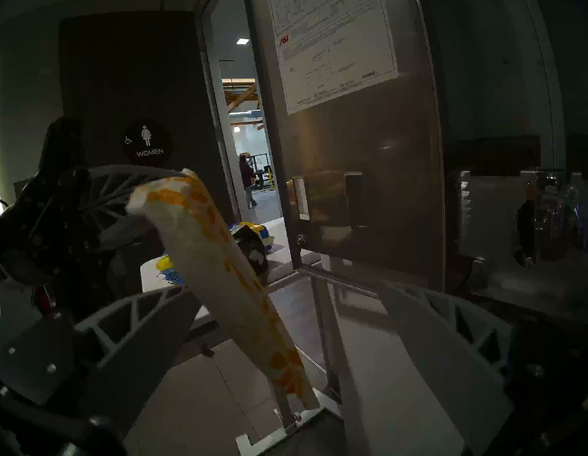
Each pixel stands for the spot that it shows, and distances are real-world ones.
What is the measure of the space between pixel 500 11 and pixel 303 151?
1.142 feet

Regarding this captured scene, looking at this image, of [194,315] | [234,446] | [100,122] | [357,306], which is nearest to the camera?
[194,315]

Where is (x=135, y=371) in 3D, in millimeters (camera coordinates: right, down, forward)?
(-44, 41, 63)

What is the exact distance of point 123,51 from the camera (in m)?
1.249

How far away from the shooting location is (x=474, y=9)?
0.770 ft

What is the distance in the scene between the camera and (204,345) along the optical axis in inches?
72.71

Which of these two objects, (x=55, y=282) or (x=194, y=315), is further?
(x=55, y=282)

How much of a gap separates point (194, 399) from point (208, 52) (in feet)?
7.472

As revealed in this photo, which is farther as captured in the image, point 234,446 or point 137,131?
point 137,131

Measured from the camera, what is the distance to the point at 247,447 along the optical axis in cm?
102.5

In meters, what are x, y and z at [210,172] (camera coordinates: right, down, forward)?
(-0.591, -0.386, 1.709)

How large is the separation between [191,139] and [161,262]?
1254 millimetres

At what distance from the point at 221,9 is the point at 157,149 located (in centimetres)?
119.0

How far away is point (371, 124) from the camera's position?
0.323m

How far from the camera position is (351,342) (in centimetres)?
59.2

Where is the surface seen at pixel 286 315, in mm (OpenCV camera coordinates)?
(-60, 740, 2102)

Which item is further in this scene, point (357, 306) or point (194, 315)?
point (357, 306)

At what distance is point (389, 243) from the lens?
14.38 inches

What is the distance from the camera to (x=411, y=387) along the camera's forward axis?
1.494ft

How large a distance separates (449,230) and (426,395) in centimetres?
35.4

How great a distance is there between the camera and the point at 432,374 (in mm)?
71

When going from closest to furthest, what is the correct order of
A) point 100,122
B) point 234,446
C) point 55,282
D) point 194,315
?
1. point 194,315
2. point 55,282
3. point 234,446
4. point 100,122
